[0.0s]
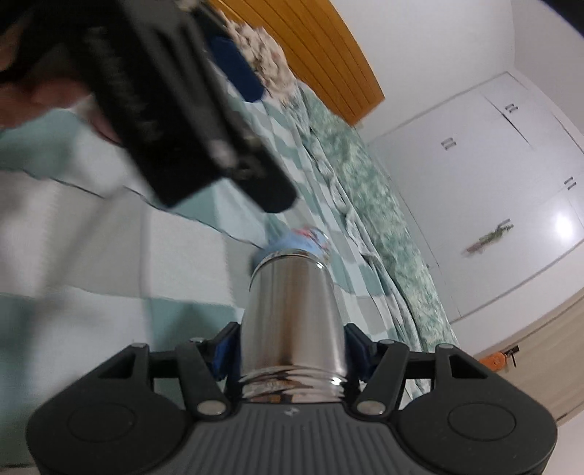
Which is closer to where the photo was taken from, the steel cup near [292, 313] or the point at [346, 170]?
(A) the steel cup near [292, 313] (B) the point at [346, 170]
A
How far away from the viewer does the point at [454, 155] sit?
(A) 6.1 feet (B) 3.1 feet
A
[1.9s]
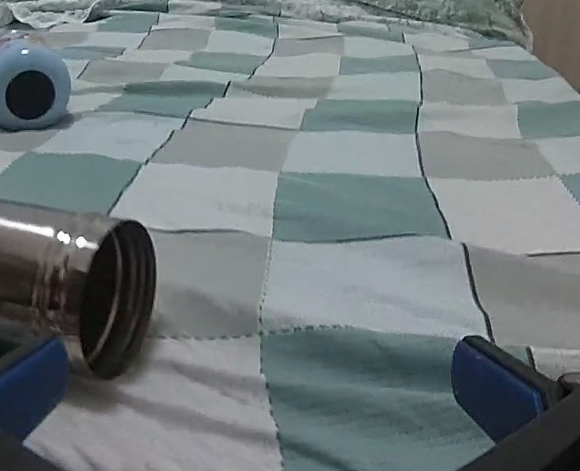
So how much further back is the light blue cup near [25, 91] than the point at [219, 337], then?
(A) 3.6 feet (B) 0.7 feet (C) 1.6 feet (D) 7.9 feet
B
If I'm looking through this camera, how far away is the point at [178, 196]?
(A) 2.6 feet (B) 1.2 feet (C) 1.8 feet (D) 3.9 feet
B
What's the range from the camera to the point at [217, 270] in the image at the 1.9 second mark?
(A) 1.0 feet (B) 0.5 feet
A
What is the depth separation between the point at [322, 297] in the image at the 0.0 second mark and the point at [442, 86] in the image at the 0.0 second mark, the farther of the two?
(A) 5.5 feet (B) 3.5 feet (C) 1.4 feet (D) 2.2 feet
A
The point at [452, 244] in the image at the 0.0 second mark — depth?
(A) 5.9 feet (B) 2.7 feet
A
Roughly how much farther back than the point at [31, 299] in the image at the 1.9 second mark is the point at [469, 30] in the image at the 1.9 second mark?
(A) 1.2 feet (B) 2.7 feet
B
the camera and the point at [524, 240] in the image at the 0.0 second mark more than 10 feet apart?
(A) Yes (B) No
B
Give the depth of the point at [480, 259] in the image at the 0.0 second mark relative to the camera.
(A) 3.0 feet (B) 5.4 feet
B
